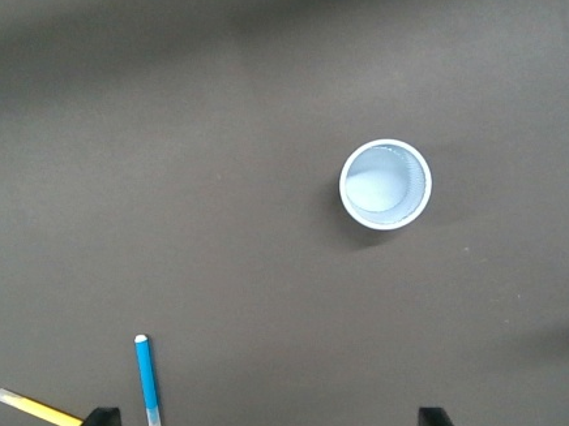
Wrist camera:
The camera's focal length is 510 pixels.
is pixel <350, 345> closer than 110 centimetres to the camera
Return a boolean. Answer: True
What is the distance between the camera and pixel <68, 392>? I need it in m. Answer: 0.667 metres
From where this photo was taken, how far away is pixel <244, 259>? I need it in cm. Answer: 62.6 centimetres
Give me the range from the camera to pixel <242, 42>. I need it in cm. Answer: 60.5 centimetres
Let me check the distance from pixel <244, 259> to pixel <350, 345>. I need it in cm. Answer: 17.0 centimetres
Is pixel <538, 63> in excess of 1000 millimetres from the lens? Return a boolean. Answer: False
